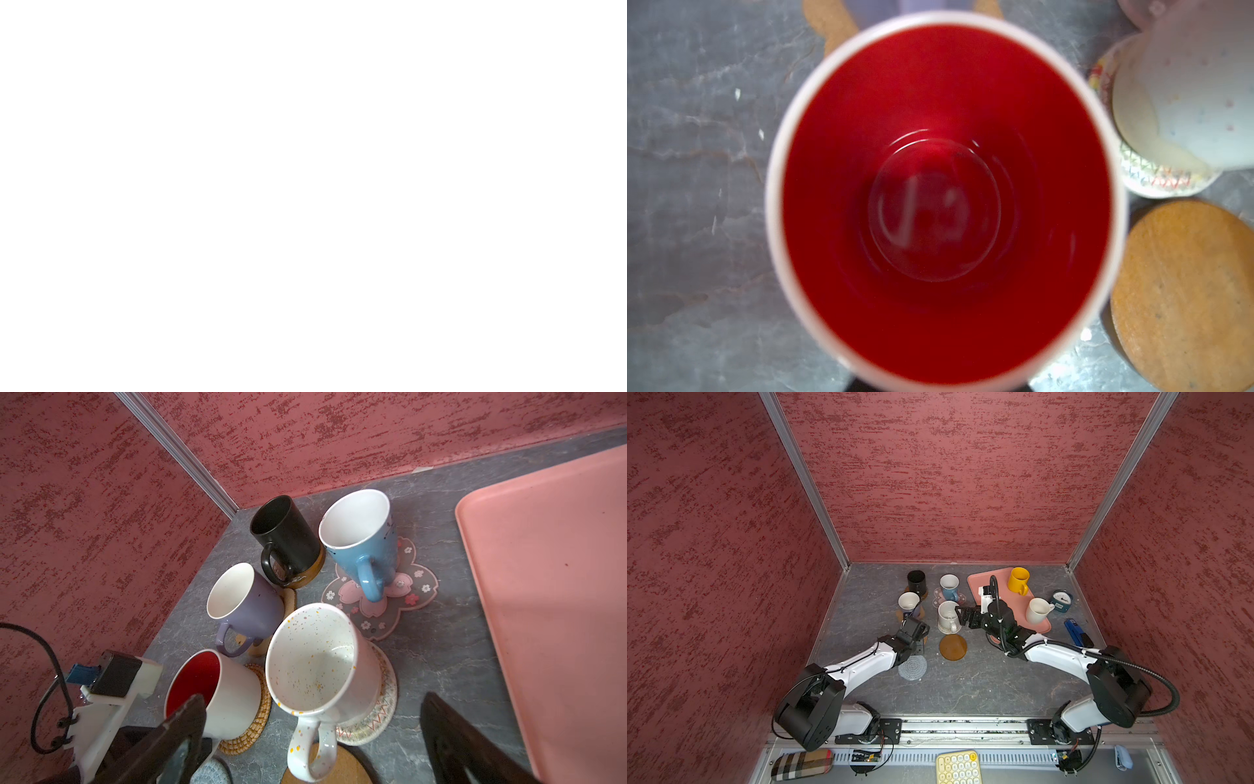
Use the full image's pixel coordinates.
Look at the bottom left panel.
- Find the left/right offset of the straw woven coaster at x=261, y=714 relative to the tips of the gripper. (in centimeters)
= 6.0 to the left
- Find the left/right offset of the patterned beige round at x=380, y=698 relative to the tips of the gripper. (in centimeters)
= 7.6 to the right
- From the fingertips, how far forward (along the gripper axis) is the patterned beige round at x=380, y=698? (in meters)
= 0.092
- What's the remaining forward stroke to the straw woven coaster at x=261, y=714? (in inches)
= 4.8
